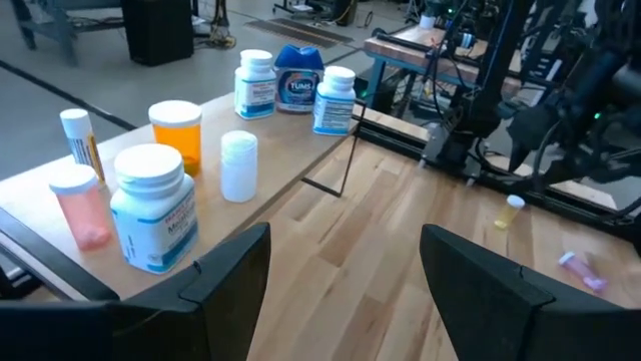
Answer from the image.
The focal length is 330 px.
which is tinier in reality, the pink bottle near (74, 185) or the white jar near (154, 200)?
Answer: The pink bottle.
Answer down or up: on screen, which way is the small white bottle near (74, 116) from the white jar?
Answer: Up.
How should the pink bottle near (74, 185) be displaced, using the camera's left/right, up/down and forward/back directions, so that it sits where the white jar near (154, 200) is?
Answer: Right by 5.6 cm; down by 0.9 cm; back by 0.6 cm.
